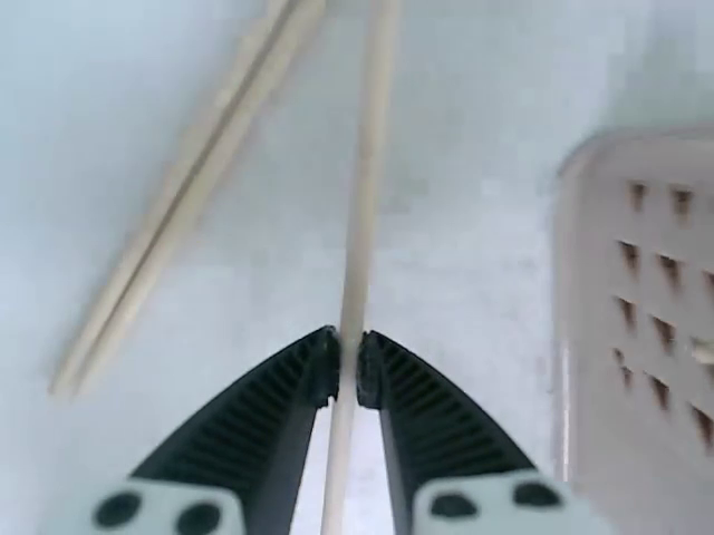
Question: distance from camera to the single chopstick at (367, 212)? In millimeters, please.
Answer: Roughly 147 millimeters.

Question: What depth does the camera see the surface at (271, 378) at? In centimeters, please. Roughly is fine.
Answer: Roughly 11 centimeters.

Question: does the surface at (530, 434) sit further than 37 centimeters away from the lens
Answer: No.

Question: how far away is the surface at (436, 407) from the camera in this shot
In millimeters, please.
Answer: Roughly 98 millimeters.

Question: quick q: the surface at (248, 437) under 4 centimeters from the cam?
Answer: No.

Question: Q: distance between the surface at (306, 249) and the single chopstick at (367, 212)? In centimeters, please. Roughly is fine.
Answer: Roughly 2 centimeters.

